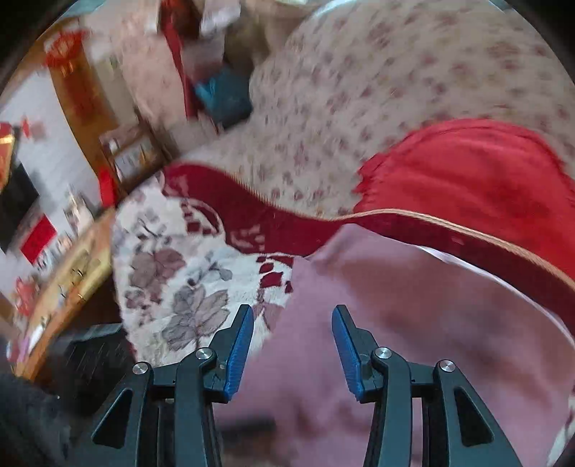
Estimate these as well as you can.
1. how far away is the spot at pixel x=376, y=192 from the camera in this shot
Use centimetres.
29.9 cm
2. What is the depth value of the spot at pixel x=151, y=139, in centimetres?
102.7 cm
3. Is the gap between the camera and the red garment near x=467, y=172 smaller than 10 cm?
no
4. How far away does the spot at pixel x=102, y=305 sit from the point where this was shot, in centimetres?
50.0 cm
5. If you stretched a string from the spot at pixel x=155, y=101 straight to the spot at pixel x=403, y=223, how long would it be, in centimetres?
146.9 cm
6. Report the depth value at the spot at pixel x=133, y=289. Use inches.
15.0 in
